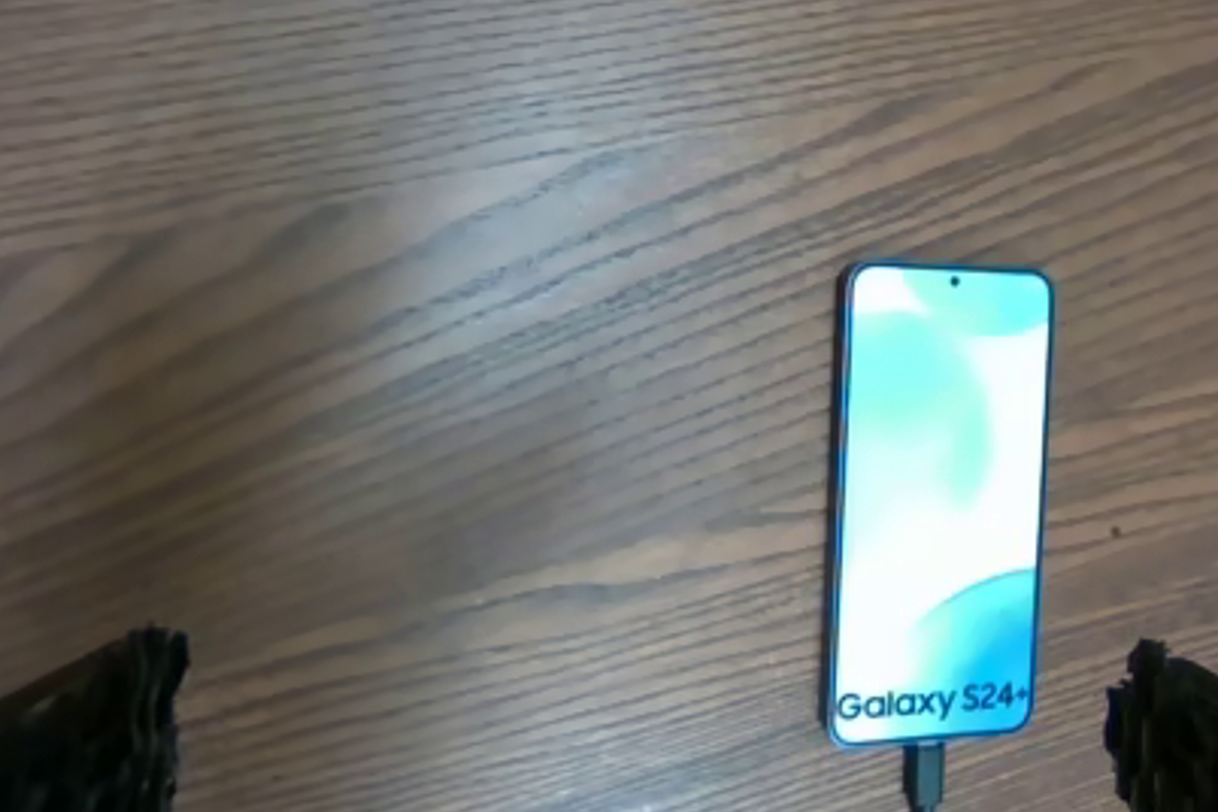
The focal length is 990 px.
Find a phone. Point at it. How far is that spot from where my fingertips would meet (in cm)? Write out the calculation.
Where the fingertips would meet: at (653, 699), depth: about 9.5 cm
Phone: at (946, 328), depth: about 32.1 cm
Ahead = object depth - fingertip depth = 32.1 - 9.5 = 22.6 cm
Right of the fingertips: about 9.3 cm
Down from the fingertips: about -4.1 cm
Distance = sqrt(ahead^2 + right^2 + down^2) = sqrt(22.6^2 + 9.3^2 + (-4.1)^2) = 24.8 cm
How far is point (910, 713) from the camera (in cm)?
32.4
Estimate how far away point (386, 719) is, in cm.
29.0
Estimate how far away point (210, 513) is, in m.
0.275
